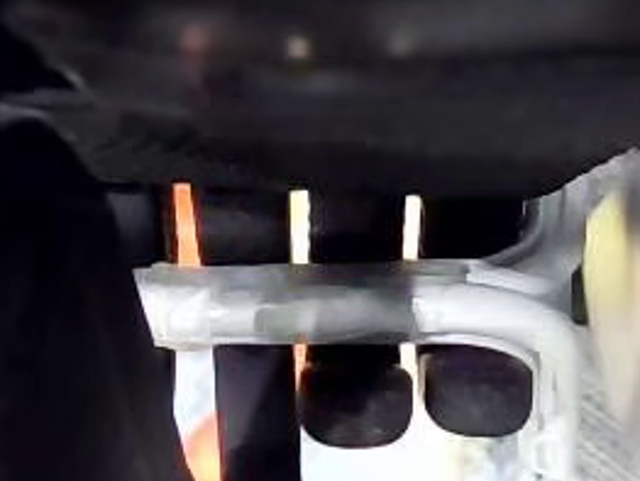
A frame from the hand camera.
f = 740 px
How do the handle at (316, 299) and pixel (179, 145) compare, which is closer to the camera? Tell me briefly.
Checking the handle at (316, 299) against pixel (179, 145), the one with less depth is pixel (179, 145).

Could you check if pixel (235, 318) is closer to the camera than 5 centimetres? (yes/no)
No.

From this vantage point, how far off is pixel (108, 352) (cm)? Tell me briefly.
Measured from the camera, pixel (108, 352) is 5.5 centimetres away.

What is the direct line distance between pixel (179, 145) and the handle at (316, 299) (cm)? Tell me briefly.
As the crow flies, pixel (179, 145) to the handle at (316, 299) is 4.6 centimetres.

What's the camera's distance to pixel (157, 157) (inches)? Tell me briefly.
Pixel (157, 157) lies at roughly 2.7 inches from the camera.

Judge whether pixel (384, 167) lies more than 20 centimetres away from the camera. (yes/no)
No.

